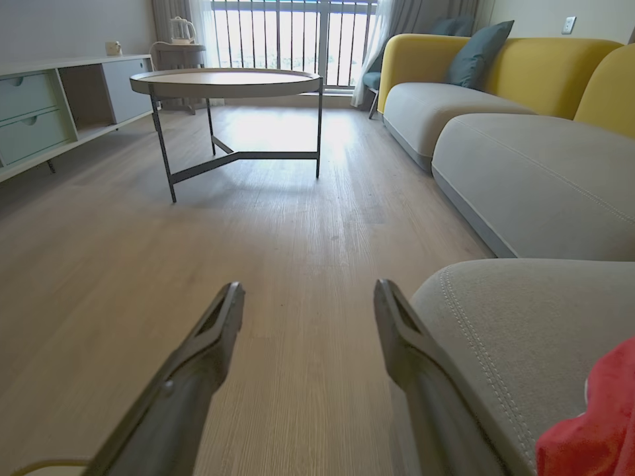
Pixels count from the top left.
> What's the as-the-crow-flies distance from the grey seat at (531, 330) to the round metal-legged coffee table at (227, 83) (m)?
~1.144m
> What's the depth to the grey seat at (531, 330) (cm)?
~31.3cm
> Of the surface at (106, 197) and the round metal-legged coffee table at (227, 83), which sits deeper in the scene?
the surface at (106, 197)
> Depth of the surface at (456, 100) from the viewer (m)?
~1.570m
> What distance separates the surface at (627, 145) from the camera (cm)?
~89.5cm
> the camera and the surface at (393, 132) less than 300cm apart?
yes
